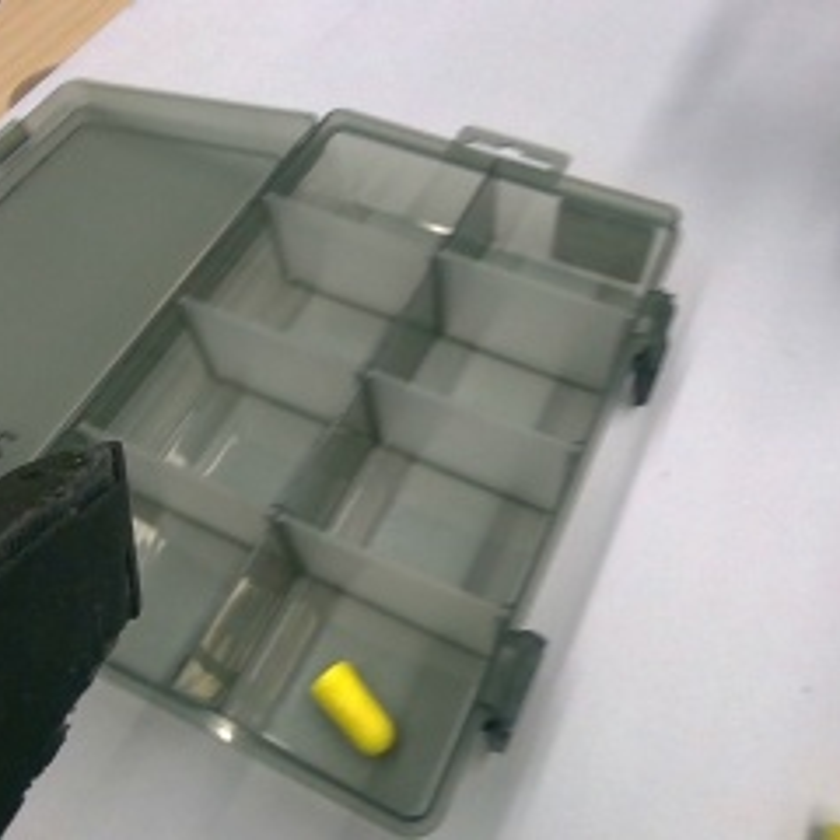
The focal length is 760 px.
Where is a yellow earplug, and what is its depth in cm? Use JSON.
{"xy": [348, 701], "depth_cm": 19.7}
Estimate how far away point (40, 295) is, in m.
0.282
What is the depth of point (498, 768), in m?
0.202
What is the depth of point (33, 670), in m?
0.067
